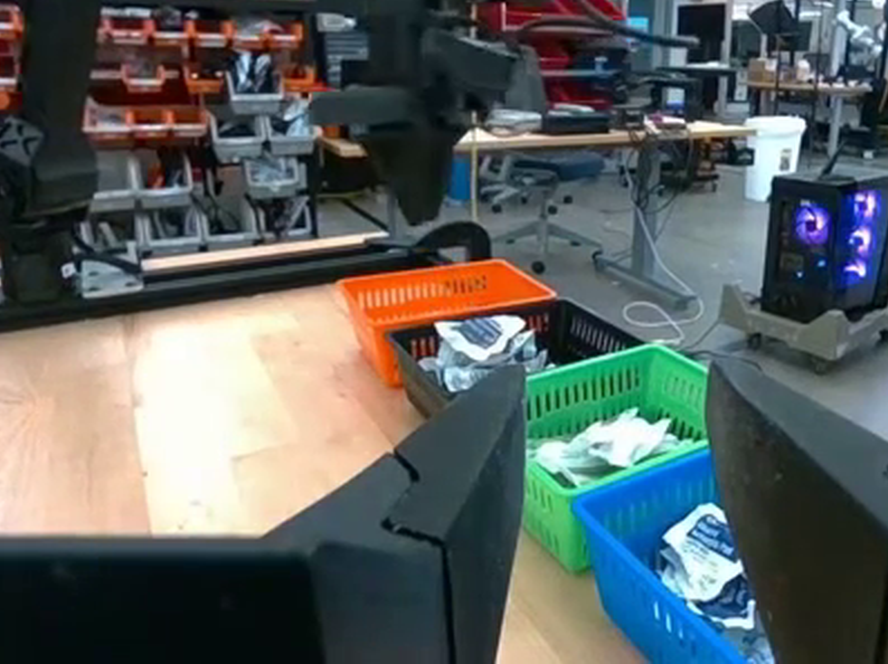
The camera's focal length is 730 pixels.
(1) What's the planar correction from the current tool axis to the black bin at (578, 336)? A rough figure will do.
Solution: 15 millimetres to the right and 191 millimetres down.
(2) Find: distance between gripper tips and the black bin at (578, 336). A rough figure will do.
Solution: 449 millimetres.
